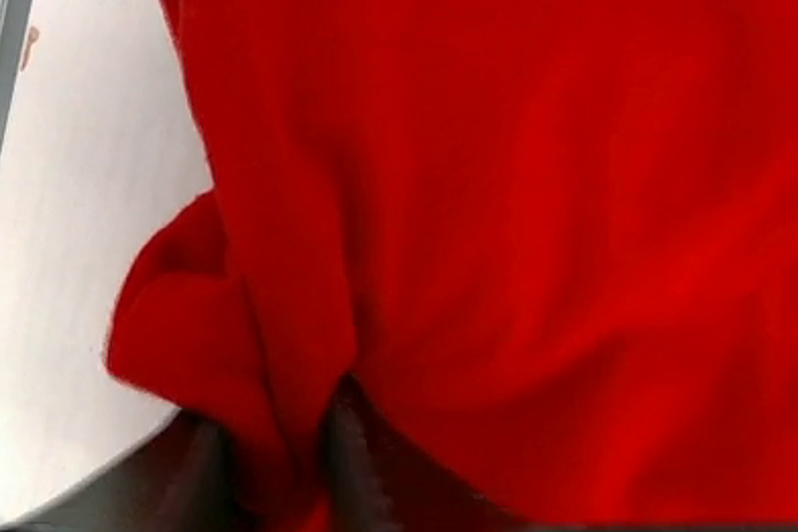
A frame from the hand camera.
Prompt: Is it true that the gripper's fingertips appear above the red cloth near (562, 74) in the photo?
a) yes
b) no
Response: b)

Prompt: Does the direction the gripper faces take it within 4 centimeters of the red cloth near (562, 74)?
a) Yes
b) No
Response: b)

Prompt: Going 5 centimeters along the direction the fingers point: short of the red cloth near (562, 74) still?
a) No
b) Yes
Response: a)

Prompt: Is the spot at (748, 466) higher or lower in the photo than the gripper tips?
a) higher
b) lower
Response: b)

